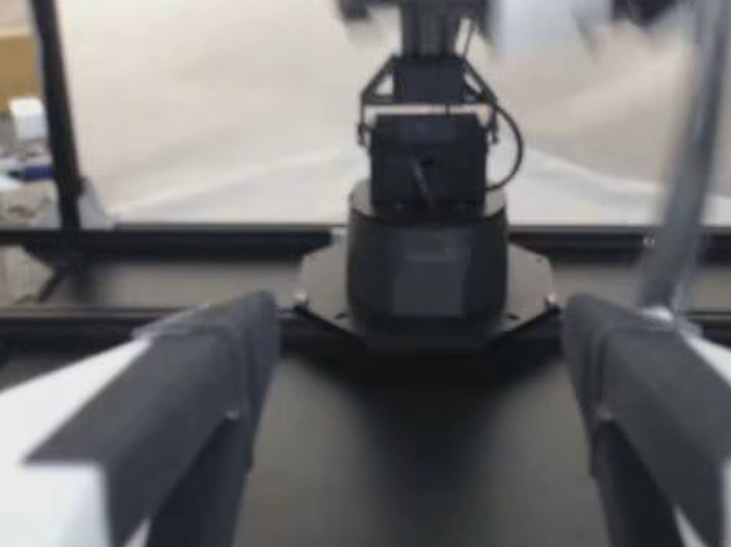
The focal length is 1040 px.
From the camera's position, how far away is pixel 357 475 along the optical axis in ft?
2.039

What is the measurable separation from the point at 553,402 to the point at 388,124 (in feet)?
0.727

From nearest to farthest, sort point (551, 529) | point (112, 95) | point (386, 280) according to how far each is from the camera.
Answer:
point (551, 529), point (386, 280), point (112, 95)

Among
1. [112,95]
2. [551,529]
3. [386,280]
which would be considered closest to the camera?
[551,529]

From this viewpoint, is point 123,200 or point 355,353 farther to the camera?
point 123,200

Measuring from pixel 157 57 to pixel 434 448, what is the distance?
494 mm

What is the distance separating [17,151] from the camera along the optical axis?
10.761ft

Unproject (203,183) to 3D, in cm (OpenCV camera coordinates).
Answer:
(-15.8, -8.8, 103.6)

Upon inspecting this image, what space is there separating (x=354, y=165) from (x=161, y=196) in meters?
0.202

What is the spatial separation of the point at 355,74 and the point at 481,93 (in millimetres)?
334

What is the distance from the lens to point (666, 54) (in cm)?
101.4

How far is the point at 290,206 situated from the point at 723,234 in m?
0.416

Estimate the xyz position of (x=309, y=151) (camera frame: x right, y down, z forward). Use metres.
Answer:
(-0.056, -0.125, 1.073)

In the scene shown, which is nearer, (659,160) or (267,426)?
(267,426)

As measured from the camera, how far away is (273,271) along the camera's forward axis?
0.891 m

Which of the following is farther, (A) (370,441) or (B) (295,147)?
(B) (295,147)

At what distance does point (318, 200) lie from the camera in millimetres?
1059

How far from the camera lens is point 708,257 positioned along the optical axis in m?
0.916

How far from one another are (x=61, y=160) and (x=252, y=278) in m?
0.197

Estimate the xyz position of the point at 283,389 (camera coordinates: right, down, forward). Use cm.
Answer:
(-5.6, 8.0, 71.5)

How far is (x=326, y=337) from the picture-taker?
2.520ft

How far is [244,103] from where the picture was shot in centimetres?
102.0

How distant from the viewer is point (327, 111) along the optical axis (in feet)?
3.472
